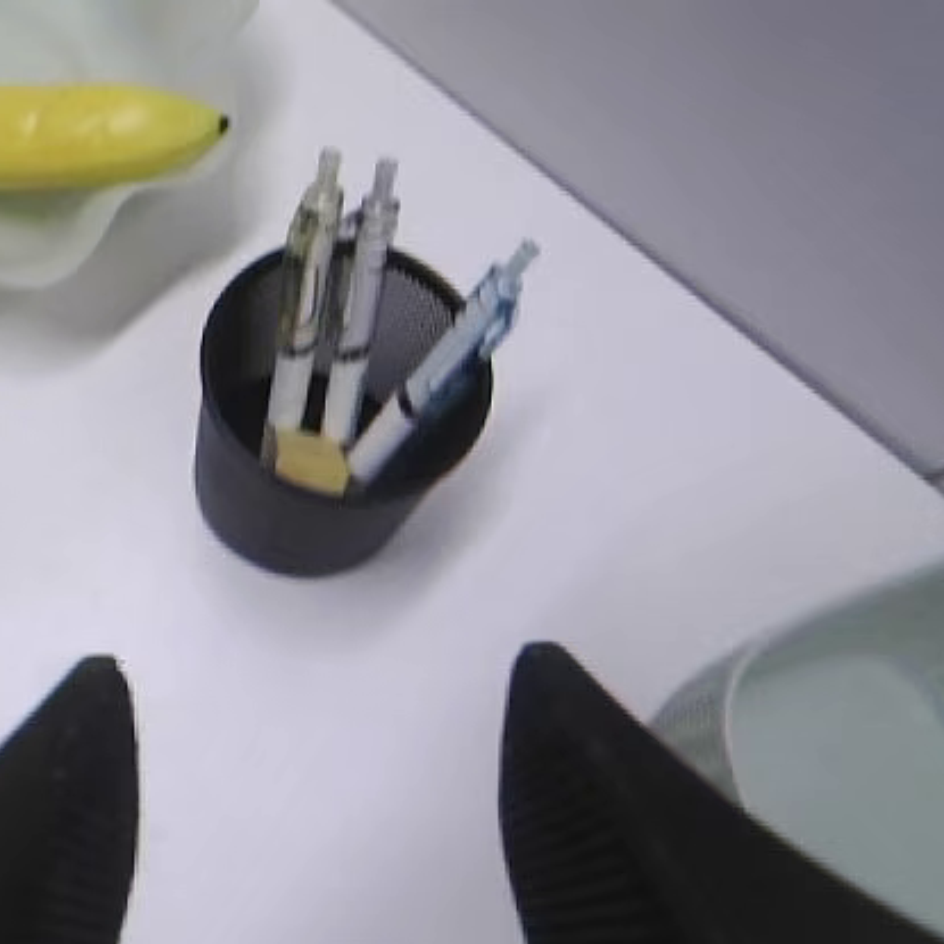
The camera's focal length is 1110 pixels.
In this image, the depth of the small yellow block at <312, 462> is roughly 34.3 cm.
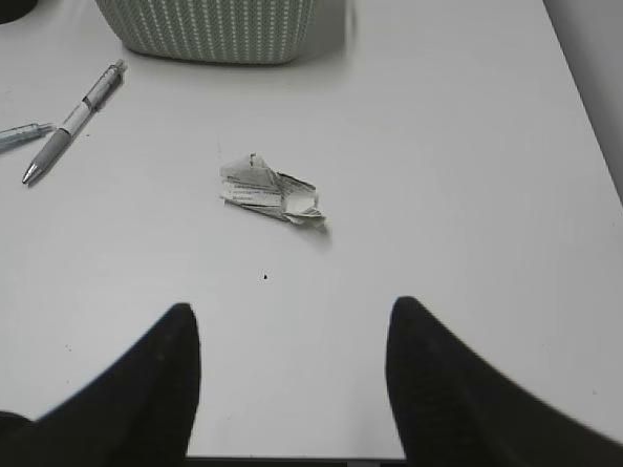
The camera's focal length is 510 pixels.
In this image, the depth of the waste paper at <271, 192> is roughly 38.6 cm.
